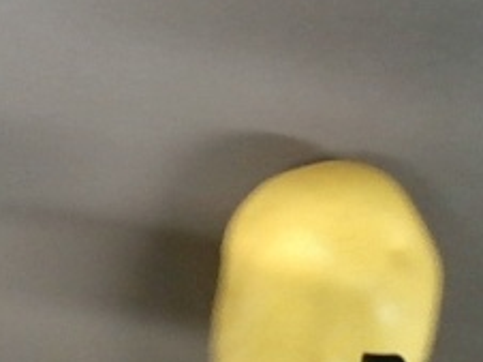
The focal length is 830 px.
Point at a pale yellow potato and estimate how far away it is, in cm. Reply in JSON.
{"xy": [330, 270], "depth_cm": 19.0}
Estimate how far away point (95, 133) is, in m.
0.221
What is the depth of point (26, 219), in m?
0.227
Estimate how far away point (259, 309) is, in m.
0.197
